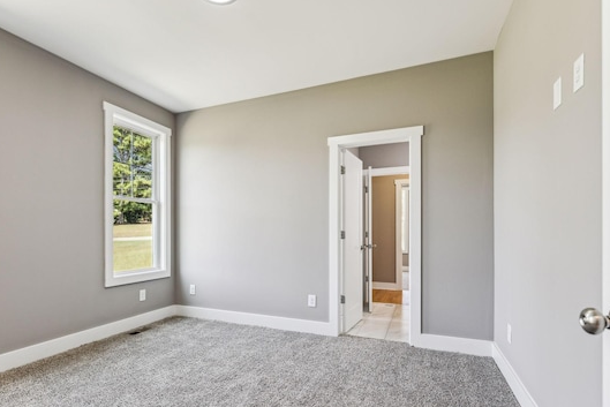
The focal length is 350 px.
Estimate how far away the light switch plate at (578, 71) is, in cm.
137.8
